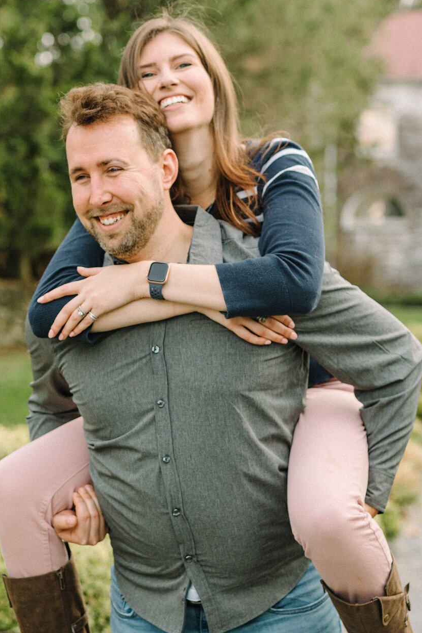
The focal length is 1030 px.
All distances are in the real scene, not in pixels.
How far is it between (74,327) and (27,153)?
470 inches

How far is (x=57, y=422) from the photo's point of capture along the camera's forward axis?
2623mm

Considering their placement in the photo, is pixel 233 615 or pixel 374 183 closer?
pixel 233 615

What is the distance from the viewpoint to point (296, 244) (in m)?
2.23

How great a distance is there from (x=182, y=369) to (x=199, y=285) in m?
0.19

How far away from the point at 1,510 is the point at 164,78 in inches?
44.5

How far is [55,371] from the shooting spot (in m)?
2.52

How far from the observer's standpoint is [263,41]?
18149mm

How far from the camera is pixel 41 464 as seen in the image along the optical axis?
2.46m

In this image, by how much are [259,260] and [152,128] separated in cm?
39

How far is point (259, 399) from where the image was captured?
87.7 inches

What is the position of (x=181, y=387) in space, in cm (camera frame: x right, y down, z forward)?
(-6, 15, 221)

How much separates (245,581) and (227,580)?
0.14 ft

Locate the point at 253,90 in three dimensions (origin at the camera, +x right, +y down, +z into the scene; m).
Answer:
(0.75, -3.99, 18.42)

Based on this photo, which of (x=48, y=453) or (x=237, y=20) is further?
(x=237, y=20)

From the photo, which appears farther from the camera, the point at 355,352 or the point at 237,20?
the point at 237,20

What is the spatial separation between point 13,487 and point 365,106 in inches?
1003

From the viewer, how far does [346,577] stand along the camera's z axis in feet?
7.13

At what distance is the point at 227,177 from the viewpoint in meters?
2.54

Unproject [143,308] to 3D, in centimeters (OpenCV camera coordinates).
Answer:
(-15, -2, 224)

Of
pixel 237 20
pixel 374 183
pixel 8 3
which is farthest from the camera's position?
pixel 374 183

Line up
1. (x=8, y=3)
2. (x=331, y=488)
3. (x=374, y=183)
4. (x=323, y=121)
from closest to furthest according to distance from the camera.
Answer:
(x=331, y=488)
(x=8, y=3)
(x=323, y=121)
(x=374, y=183)

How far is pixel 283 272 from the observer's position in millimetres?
2169
